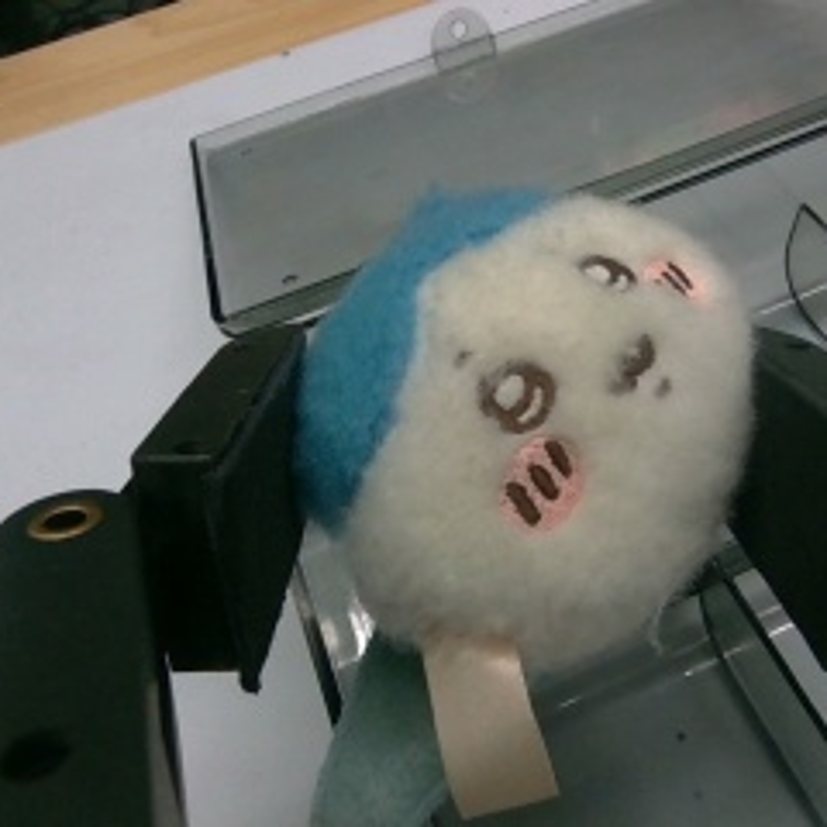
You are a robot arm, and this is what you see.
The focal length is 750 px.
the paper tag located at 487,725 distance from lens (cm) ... 7.6
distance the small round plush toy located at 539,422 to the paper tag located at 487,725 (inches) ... 1.2
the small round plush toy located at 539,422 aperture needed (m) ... 0.051
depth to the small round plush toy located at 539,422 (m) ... 0.076
